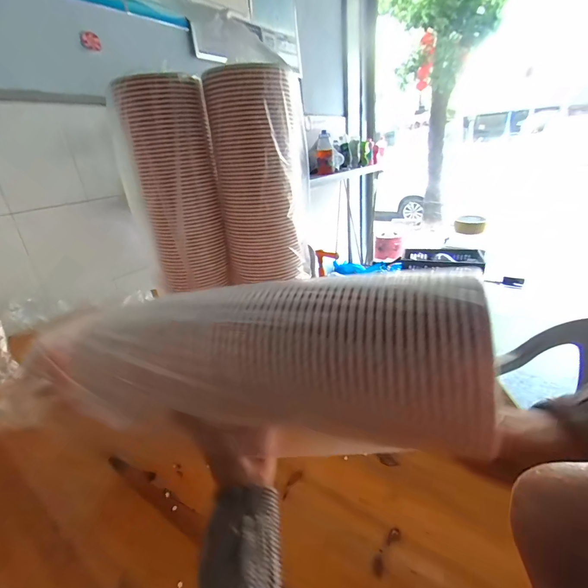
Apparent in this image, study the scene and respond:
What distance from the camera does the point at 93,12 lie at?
3.824 feet

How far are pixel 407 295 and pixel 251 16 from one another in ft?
6.615

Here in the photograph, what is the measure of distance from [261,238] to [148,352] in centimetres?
39.9

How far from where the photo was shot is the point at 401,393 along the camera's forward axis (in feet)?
0.856

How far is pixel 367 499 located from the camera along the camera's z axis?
450mm

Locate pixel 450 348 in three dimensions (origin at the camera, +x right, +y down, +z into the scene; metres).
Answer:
(0.123, 0.043, 0.257)

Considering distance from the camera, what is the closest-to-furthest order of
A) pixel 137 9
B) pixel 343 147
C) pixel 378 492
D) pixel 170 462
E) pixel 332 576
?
pixel 332 576
pixel 378 492
pixel 170 462
pixel 137 9
pixel 343 147

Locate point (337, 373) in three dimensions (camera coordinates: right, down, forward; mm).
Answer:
(36, 67, 275)

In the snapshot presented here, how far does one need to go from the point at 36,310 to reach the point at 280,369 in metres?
1.029

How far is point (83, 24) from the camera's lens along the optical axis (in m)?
1.195

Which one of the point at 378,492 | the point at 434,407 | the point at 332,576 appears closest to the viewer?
the point at 434,407

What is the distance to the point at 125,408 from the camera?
37.0 centimetres

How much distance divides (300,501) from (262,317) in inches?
11.99

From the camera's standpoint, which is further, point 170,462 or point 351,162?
point 351,162

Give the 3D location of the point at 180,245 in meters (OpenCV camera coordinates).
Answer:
(-0.232, -0.100, 0.671)

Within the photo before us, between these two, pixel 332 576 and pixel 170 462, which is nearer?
pixel 332 576

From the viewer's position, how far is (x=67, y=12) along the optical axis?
1.143m

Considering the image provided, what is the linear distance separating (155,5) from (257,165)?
4.136 feet

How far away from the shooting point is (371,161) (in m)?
2.474

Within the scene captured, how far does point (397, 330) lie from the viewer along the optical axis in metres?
0.268

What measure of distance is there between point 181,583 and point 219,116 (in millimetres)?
682

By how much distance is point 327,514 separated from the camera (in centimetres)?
43.4

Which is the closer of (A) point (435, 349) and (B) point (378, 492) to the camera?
(A) point (435, 349)
